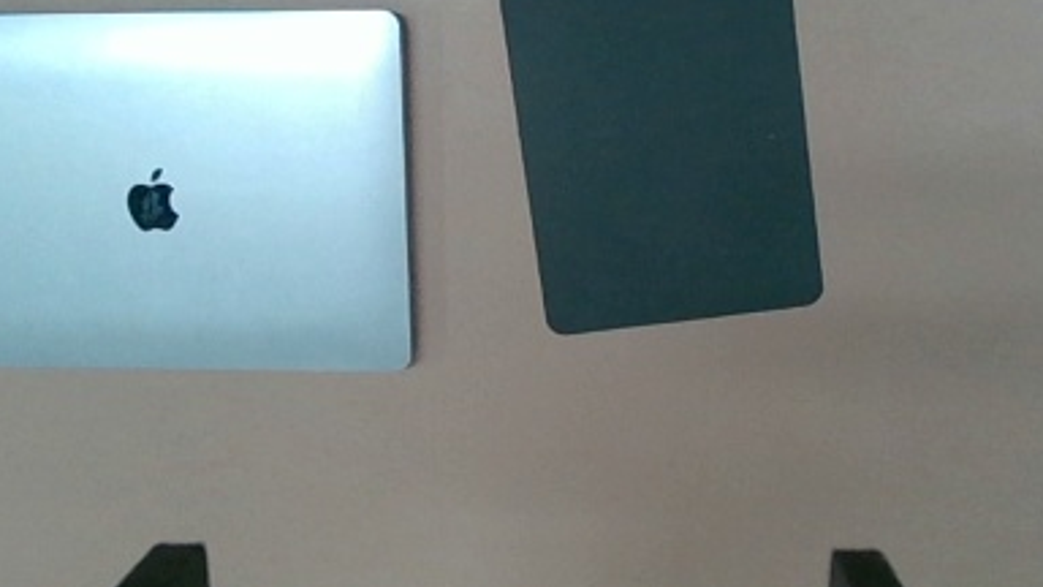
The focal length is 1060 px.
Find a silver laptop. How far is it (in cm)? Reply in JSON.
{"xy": [150, 191], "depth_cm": 61.8}
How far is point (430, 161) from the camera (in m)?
0.616
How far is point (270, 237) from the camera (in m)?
0.620
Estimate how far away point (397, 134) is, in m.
0.606
